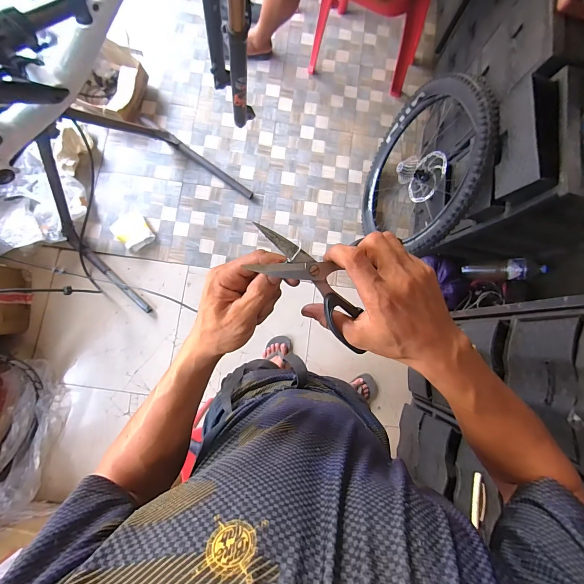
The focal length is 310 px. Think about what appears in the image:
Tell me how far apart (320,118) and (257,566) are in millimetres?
1751

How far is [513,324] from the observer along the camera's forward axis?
84.7 centimetres

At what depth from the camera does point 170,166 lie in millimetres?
1480

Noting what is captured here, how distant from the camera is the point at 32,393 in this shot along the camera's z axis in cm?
127.0

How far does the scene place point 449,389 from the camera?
1.014 ft

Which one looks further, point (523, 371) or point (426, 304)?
point (523, 371)

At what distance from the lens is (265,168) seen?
1.52m

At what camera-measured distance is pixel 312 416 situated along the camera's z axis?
375 millimetres

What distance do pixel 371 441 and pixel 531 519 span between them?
0.507 ft

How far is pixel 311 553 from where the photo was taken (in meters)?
0.19

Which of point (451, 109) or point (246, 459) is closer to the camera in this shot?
point (246, 459)

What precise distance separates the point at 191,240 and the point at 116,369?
66.5cm

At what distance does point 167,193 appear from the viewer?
148.0cm

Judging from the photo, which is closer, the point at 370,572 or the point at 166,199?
the point at 370,572

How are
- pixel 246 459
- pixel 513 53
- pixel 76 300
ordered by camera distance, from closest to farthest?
pixel 246 459 < pixel 513 53 < pixel 76 300

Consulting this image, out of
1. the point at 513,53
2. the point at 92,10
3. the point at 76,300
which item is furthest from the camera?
the point at 76,300

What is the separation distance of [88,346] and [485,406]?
5.064 ft

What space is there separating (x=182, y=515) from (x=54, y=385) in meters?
1.48

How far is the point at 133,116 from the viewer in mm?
1464

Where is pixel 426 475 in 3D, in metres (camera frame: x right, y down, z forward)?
(0.474, 0.648, 1.089)

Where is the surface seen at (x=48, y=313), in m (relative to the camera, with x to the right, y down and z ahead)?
(-1.086, 0.097, 1.375)

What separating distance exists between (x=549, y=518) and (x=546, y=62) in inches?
43.17

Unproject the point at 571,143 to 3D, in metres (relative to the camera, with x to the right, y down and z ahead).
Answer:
(0.688, -0.366, 0.760)
